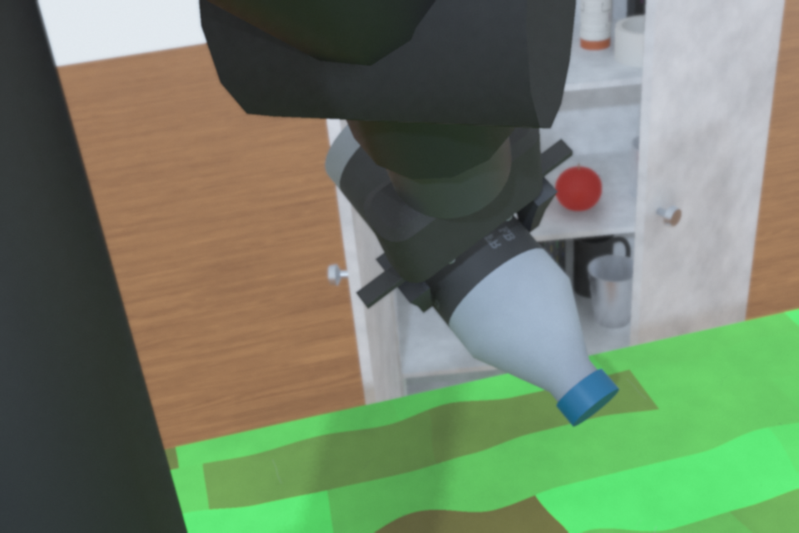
Query: Guess how far pixel (x=121, y=428) is from the lens.
Result: 0.15 m
Query: Work out whether pixel (x=268, y=178) or pixel (x=716, y=105) is the more distant one.
Result: pixel (x=268, y=178)
Query: Give the depth of pixel (x=283, y=254) relative to the camera.
Result: 2.46 m
